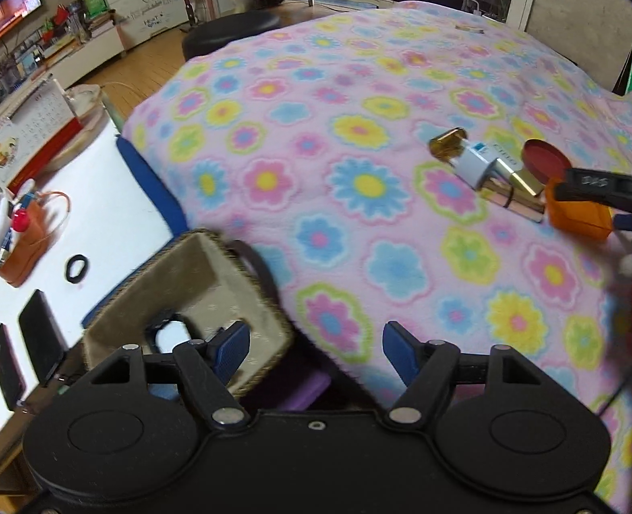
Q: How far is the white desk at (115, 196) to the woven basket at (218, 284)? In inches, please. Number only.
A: 10
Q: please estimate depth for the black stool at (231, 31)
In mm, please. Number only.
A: 787
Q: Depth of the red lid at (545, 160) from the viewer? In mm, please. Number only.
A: 273
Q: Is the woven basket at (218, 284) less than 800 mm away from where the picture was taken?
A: Yes
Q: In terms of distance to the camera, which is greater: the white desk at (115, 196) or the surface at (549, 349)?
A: white desk at (115, 196)
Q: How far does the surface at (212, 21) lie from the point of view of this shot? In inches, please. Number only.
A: 35
